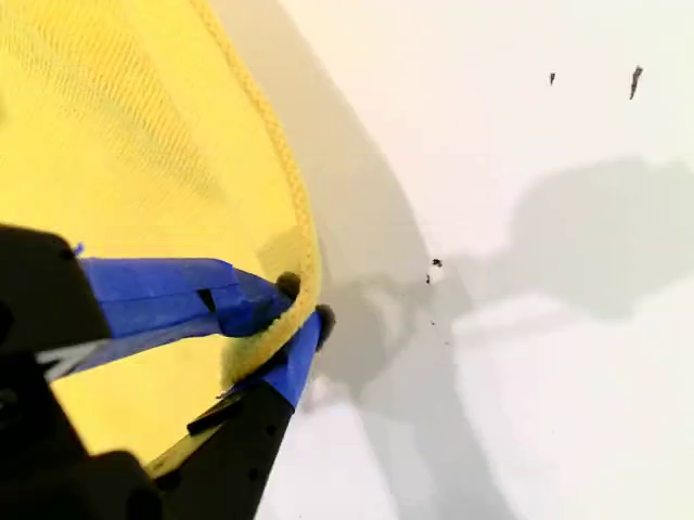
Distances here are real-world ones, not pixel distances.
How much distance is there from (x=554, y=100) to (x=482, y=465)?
14.2 cm

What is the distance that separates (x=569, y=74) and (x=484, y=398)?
0.394ft

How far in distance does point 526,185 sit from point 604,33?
0.05 meters

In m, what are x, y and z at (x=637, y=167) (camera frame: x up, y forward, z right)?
(0.028, 0.152, 0.088)

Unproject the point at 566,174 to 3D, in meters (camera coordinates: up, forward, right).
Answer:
(0.028, 0.160, 0.070)

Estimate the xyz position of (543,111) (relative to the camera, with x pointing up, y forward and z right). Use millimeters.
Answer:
(48, 158, 62)

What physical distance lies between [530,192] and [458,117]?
36 millimetres

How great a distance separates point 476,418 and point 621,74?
13.3cm

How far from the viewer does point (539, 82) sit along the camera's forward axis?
0.513ft

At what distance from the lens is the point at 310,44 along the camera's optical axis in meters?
0.18

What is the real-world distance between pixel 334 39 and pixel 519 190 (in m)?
0.09

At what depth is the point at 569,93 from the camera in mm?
154

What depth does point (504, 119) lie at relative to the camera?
0.535 feet

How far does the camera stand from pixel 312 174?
19.6 cm

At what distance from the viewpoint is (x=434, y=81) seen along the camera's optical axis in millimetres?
169

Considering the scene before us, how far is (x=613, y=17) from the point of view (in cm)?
14.5

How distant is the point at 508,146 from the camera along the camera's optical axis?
165 millimetres

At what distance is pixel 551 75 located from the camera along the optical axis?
15.5 centimetres
